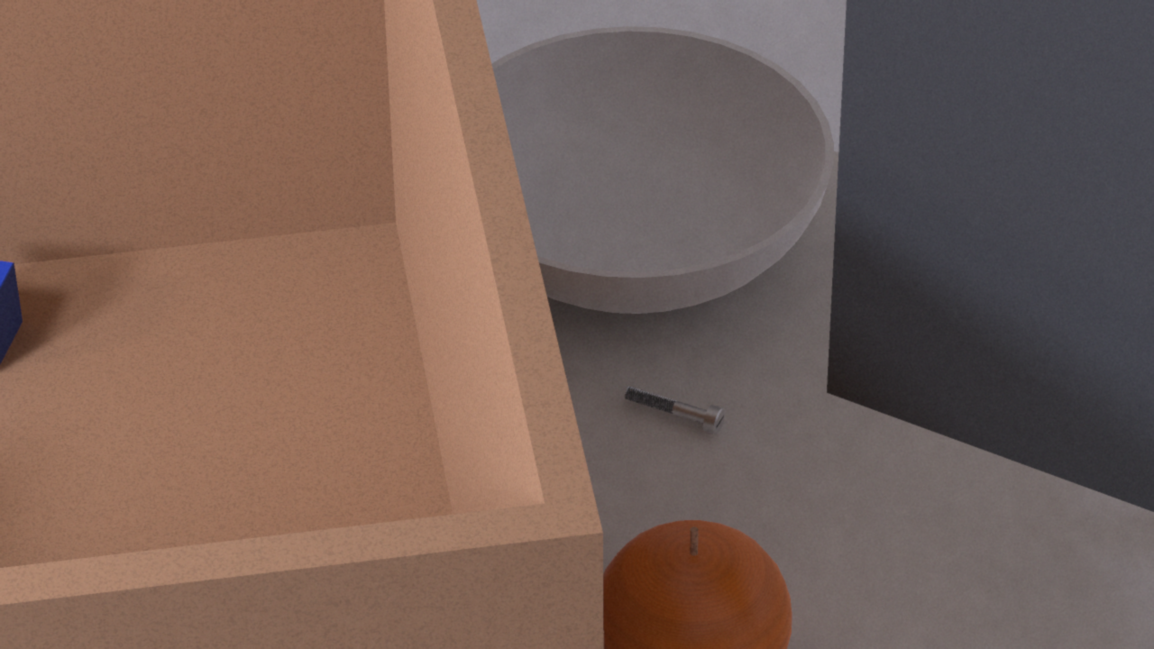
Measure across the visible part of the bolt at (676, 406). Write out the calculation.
Actual size ≈ 3.7 cm
Edge pixels: (626, 390), (723, 422)
Size in pixels = √((723 − 626)² + (422 − 390)²) = 102 px
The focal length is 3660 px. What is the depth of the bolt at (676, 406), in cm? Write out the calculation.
Depth = focal length × actual size ÷ size in pixels = 3660 × 3.7 ÷ 102 = 132.8 cm
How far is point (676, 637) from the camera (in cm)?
112.4
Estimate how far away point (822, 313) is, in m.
1.306
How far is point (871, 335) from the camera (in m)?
1.095
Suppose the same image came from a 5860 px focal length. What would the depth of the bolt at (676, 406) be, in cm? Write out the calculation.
Depth = focal length × actual size ÷ size in pixels = 5860 × 3.7 ÷ 102 = 212.6 cm
